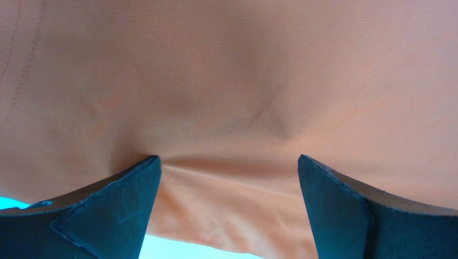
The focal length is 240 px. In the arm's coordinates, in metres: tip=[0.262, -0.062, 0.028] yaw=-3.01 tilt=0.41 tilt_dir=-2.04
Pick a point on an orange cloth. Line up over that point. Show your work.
Orange cloth: pixel (224, 86)
Going straight down, the gripper lands at: (221, 151)
Gap right in the image: about 0.002 m
Gap up in the image: about 0.046 m
Image right, in the arm's axes = (cos(yaw), sin(yaw)) = (cos(-3.01), sin(-3.01)) = (-0.991, -0.131)
Image up, in the arm's axes = (-sin(yaw), cos(yaw)) = (0.131, -0.991)
Move = gap right * image right + gap up * image up = 0.002 * (-0.991, -0.131) + 0.046 * (0.131, -0.991) = (0.004, -0.046) m
New position = tip + move = (0.262, -0.062) + (0.004, -0.046) = (0.266, -0.108) m
Length of the move = sqrt(0.004^2 + (-0.046)^2) = 0.046 m
Lined up before moving (within 0.02 m)? 0.046 >= 0.02, so no
